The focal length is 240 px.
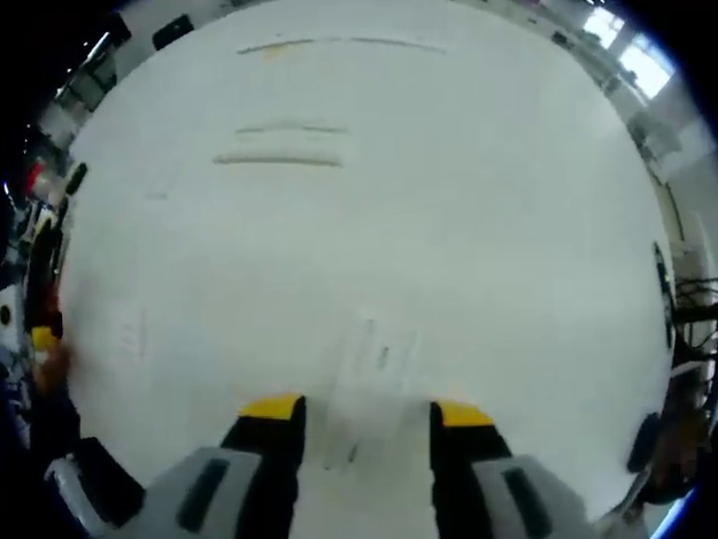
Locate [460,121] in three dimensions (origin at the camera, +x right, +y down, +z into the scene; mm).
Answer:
(59, -89, 115)

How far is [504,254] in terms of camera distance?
0.100 meters

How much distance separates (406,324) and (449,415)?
43mm

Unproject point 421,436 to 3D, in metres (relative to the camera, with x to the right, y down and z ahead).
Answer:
(0.029, 0.076, 0.089)

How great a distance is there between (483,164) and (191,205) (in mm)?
171

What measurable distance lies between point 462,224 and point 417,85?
103 millimetres

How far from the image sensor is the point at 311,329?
10.2cm

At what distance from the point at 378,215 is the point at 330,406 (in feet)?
0.294

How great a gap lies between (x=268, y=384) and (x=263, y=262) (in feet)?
0.191

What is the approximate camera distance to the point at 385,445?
9.0 cm

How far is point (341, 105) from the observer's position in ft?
0.402

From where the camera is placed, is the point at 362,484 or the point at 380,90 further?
the point at 380,90

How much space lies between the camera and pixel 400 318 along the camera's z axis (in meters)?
0.100

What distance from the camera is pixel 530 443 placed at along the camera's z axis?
81 mm

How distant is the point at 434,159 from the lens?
11.1 centimetres

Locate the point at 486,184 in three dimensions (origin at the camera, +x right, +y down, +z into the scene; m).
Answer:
(0.065, -0.045, 0.107)

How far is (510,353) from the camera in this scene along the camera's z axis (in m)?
0.092

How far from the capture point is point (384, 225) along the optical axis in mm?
107

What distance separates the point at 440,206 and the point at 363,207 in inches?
1.42
